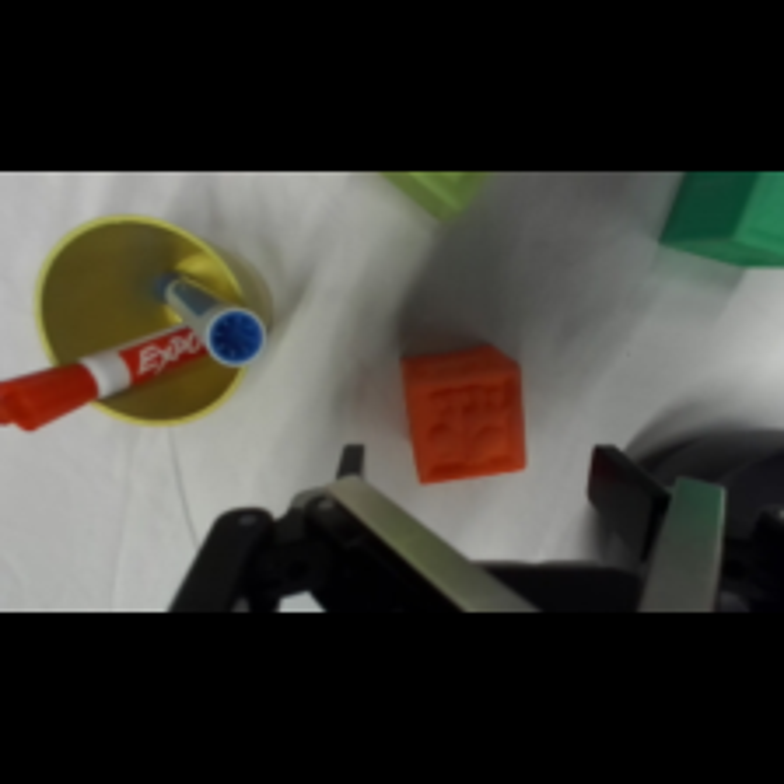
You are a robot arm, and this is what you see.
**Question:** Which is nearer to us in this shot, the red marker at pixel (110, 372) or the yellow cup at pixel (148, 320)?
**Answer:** The red marker sits closer.

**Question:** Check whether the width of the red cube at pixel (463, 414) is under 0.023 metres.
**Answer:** No.

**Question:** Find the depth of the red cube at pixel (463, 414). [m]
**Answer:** About 0.210 metres.

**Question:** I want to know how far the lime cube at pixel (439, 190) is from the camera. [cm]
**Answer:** It's 17.8 centimetres away.

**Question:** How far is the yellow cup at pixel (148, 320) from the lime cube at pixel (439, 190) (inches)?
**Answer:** Looks like 6.3 inches.

